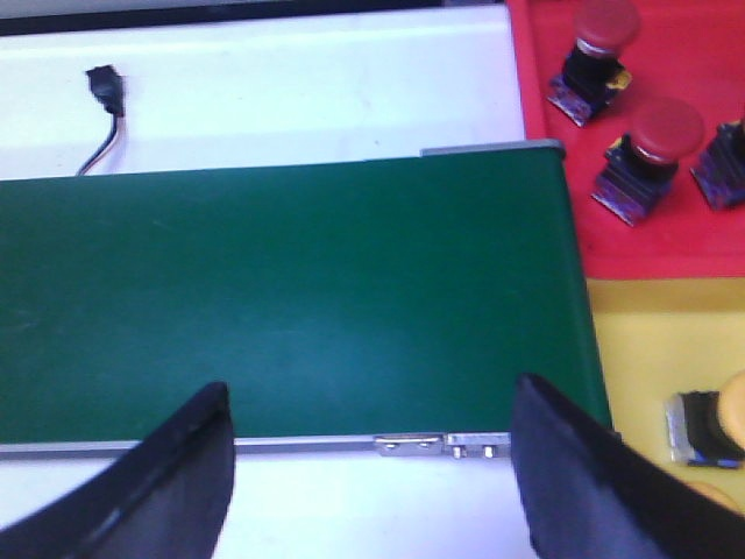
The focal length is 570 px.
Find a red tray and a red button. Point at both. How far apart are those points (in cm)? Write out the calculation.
Red tray: pixel (687, 55), depth ≈ 41.0 cm
Red button: pixel (607, 23), depth ≈ 32.9 cm
Difference in the image plane ≈ 9.1 cm
Depth difference = 41.0 - 32.9 = 8.1 cm
Distance = sqrt(difference in the image plane^2 + depth difference^2) = sqrt(9.1^2 + 8.1^2) = 12.2 cm
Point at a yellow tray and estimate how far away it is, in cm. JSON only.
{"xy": [671, 334], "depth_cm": 33.7}
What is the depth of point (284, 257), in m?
0.300
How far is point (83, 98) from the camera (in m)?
0.436
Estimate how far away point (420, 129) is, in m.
0.406
